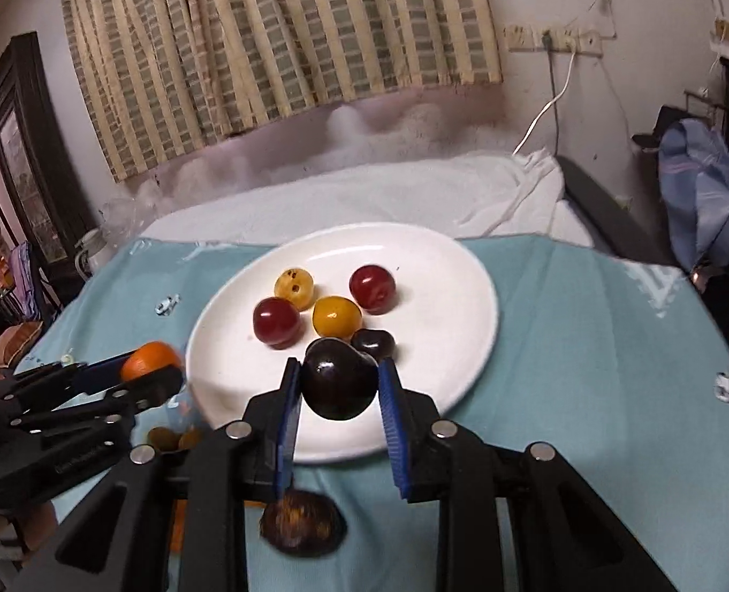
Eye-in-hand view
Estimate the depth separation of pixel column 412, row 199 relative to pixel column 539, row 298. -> Approx. 212 millimeters
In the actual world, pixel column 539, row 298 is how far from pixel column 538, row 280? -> Approx. 21 millimeters
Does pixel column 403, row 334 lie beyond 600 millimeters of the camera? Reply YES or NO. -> NO
